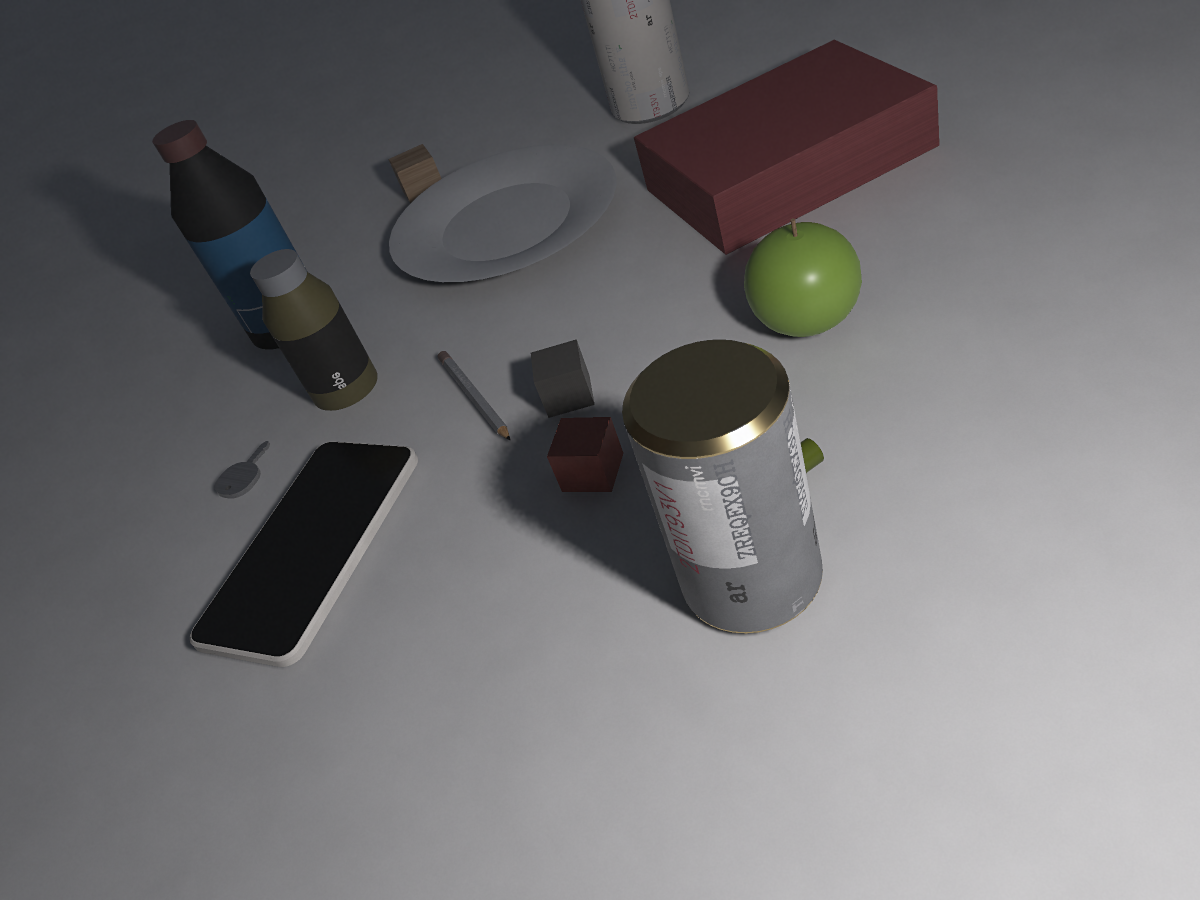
<question>What's the spatial distance between the point at (684, 37) and the pencil at (474, 395)? Use inches. Round it. Answer in JSON.</question>
<answer>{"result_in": 19}</answer>
<question>Estimate how far from the lens the phone at (304, 554) is. Use inches. Round it. Answer in JSON.</question>
<answer>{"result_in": 22}</answer>
<question>The point at (264, 249) and the block at (415, 171): which one is nearer to the camera? Answer in JSON.</question>
<answer>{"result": "point at (264, 249)"}</answer>
<question>Can you tell me whether the pencil at (474, 395) or the point at (726, 530) is closer to the camera? Answer in JSON.</question>
<answer>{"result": "point at (726, 530)"}</answer>
<question>In terms of distance to the camera, which is greater: the point at (886, 607) or the point at (434, 382)? Answer in JSON.</question>
<answer>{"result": "point at (434, 382)"}</answer>
